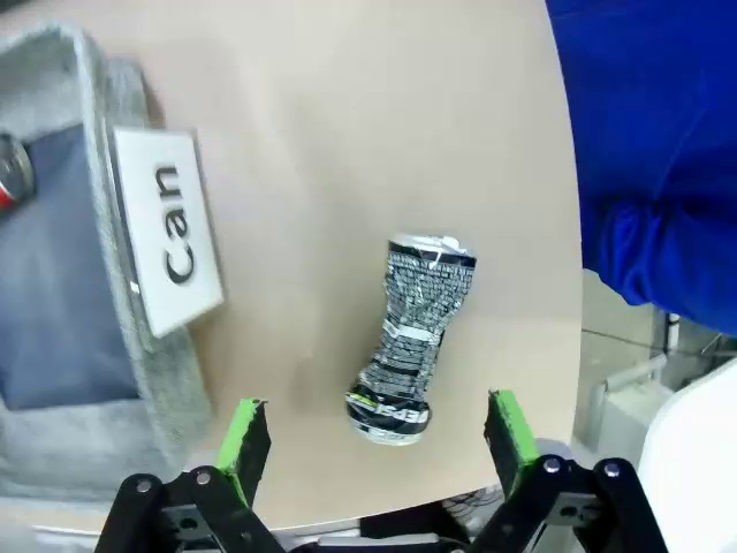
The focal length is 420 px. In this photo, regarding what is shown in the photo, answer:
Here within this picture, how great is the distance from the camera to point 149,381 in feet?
0.601

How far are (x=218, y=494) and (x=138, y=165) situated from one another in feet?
0.556

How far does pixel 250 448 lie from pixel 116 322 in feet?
0.622

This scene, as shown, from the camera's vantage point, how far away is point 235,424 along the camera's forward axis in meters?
0.119

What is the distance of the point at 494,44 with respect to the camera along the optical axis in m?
0.259

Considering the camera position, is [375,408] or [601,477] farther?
[375,408]

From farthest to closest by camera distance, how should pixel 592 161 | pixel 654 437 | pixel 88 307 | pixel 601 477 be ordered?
pixel 654 437 → pixel 592 161 → pixel 88 307 → pixel 601 477

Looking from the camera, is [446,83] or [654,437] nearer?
[446,83]

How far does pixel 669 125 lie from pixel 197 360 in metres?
0.361

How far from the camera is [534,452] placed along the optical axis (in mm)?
101

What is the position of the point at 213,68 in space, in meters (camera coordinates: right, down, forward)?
(-0.101, -0.140, 0.233)

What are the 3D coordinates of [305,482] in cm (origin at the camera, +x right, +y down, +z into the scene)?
(-5.0, 15.6, 29.9)

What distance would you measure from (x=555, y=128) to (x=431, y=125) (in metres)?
0.101

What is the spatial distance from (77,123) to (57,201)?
55 mm

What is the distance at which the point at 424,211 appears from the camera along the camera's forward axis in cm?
27.4

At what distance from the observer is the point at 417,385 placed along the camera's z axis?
0.247m

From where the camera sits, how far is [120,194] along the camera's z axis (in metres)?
0.172

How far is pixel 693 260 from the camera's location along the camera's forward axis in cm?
25.3

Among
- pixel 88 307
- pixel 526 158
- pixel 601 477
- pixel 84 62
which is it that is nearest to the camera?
pixel 601 477

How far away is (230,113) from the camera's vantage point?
0.791 ft

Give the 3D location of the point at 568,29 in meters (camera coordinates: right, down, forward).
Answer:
(0.159, -0.204, 0.263)

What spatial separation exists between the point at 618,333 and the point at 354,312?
1.340 m
